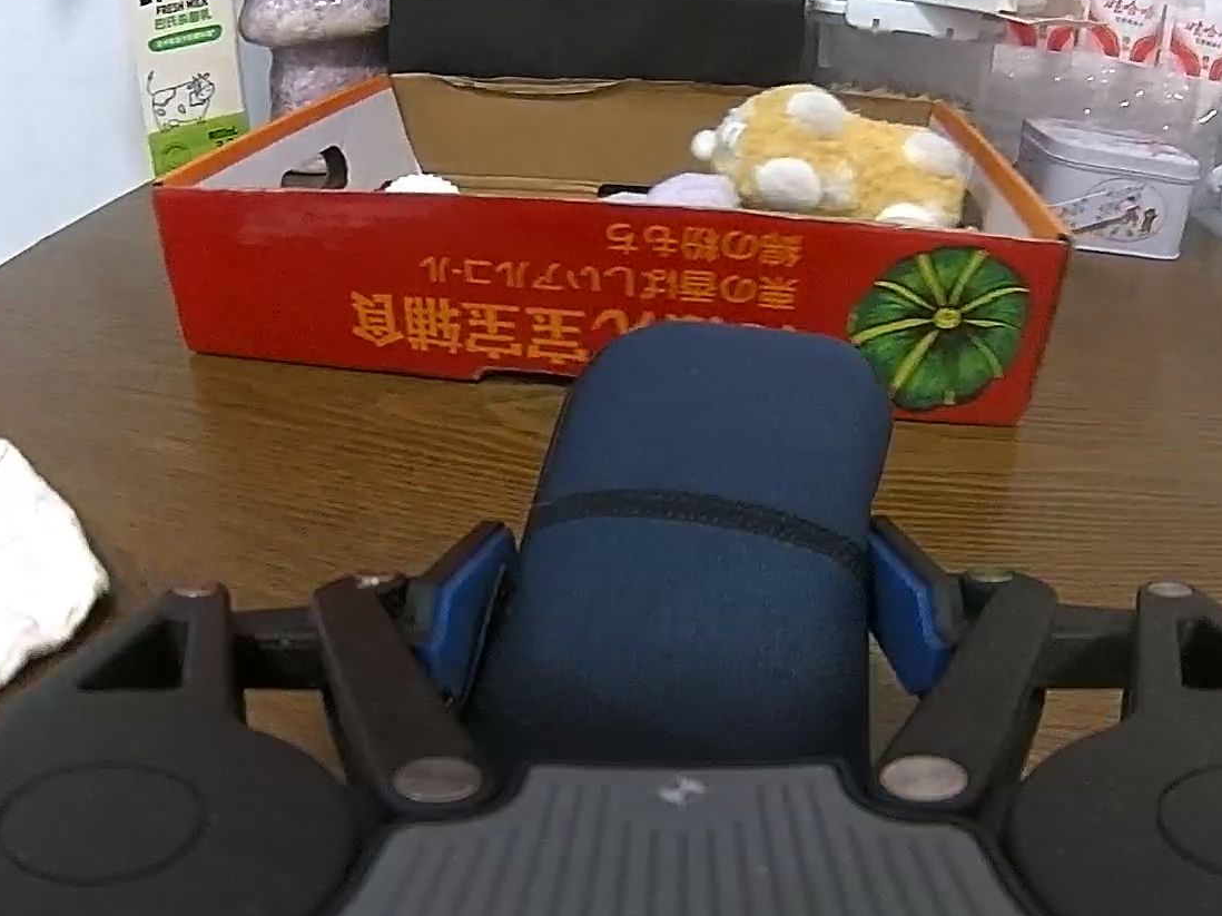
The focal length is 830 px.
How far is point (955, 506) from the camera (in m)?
0.235
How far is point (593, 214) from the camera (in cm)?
24.8
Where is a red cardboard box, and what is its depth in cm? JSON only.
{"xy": [289, 254], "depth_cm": 26.5}
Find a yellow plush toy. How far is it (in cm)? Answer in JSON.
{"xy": [790, 148], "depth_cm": 29.4}
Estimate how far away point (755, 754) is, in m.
0.096
